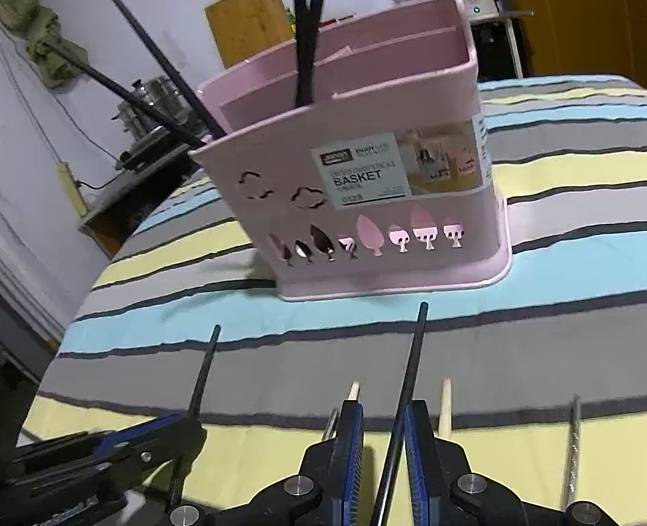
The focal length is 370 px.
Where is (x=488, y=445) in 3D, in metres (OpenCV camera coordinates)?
(0.060, 0.067, 0.116)

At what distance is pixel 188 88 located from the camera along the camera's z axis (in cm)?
18.8

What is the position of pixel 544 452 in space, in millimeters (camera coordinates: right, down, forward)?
(78, 66, 103)

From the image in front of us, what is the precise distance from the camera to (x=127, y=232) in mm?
1417

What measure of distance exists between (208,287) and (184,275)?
5.2cm

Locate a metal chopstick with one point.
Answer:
(574, 440)

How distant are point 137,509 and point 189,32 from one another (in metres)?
1.706

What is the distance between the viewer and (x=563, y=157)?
22.8 centimetres

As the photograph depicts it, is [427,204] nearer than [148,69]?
Yes

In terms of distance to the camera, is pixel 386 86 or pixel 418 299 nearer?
pixel 386 86

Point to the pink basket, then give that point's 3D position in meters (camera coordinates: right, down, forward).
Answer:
[377, 204], at (0.024, -0.027, 0.170)

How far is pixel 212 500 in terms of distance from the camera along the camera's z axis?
14.7 centimetres

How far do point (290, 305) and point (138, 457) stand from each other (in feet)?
0.411

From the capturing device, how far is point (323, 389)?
17.0 cm

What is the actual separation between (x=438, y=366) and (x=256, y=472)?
97mm

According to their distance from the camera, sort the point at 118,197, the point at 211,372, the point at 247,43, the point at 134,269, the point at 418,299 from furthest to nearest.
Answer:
the point at 247,43 → the point at 118,197 → the point at 134,269 → the point at 211,372 → the point at 418,299

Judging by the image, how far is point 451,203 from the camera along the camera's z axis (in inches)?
6.18

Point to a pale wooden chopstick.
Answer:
(355, 391)

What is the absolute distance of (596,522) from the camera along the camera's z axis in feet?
0.152

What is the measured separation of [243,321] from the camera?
0.236 meters
